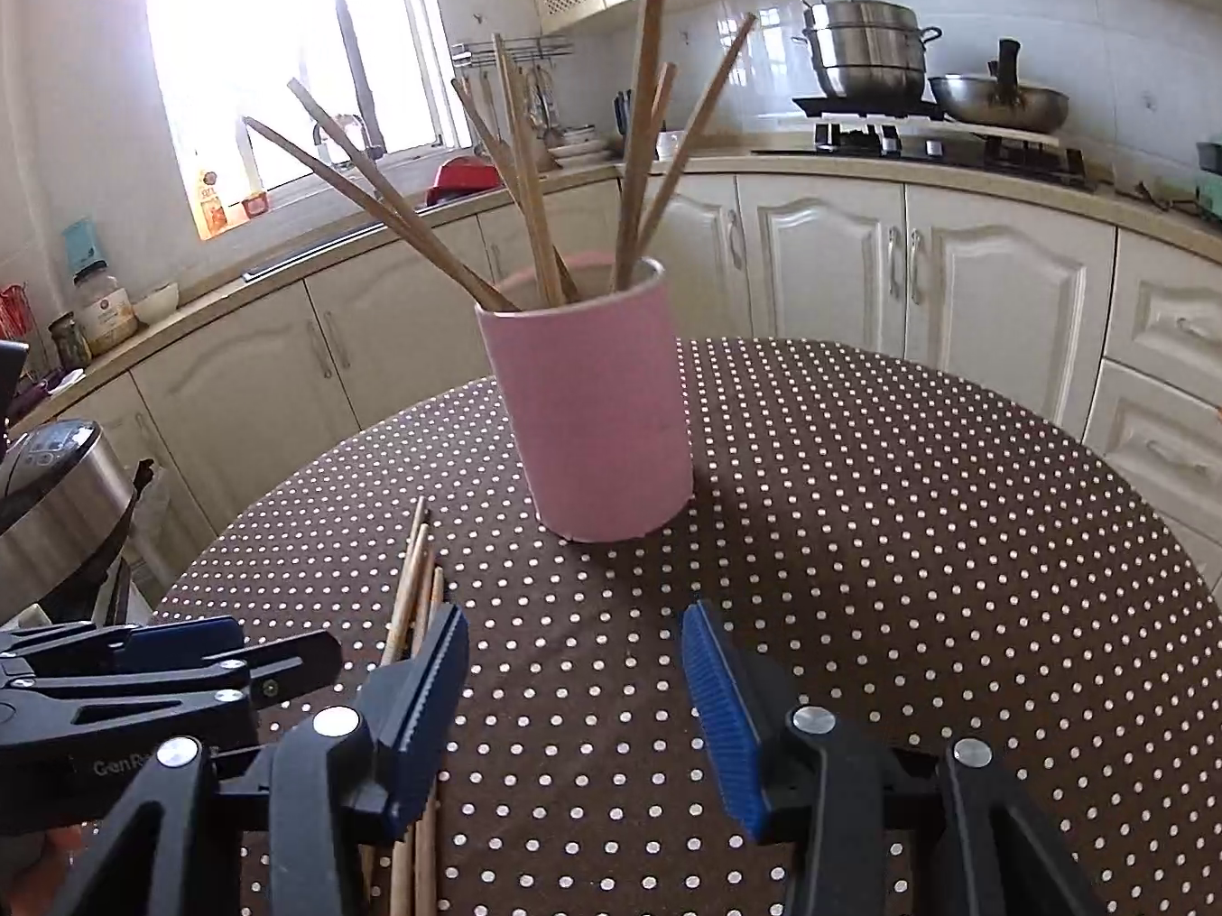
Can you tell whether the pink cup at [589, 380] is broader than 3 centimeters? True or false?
true
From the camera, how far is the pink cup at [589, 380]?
0.207 meters
